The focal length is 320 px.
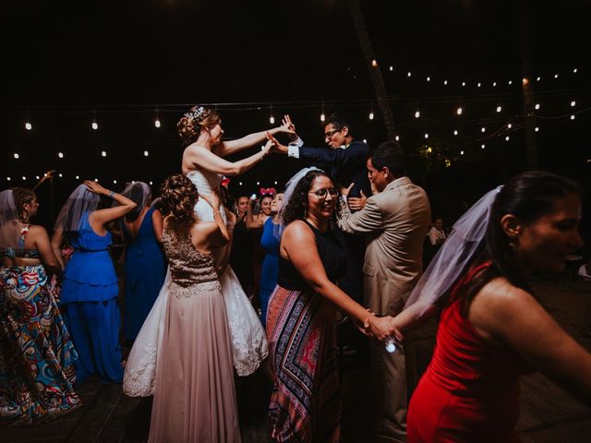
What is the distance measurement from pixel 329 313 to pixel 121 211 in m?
2.71

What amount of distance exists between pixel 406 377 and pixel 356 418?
0.56m

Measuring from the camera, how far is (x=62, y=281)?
3.58m

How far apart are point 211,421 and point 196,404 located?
166mm

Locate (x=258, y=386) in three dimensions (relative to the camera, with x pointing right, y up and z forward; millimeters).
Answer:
(-392, -1727, 3402)

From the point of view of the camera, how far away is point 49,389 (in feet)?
10.1

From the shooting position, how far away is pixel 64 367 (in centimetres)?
336

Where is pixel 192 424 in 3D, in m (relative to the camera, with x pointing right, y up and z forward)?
(-0.69, -1.37, 2.19)

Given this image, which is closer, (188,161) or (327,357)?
(327,357)

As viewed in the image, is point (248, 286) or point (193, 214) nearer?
point (193, 214)

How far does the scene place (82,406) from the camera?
3.13 meters

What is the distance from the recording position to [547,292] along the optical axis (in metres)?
6.49

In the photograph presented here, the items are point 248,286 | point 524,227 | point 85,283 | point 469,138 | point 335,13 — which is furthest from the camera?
point 469,138

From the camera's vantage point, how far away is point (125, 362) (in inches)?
147

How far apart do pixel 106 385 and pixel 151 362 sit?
62.2 inches

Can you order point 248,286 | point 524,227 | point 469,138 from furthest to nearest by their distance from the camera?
point 469,138, point 248,286, point 524,227

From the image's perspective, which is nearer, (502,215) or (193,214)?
(502,215)

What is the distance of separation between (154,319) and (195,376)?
0.60m

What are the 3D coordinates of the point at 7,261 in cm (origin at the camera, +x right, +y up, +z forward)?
(-269, -38, 303)

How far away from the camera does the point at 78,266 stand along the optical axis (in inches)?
138

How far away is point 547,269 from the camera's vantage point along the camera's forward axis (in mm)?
1128

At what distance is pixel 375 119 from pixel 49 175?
40.4 feet

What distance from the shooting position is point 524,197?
3.64 ft
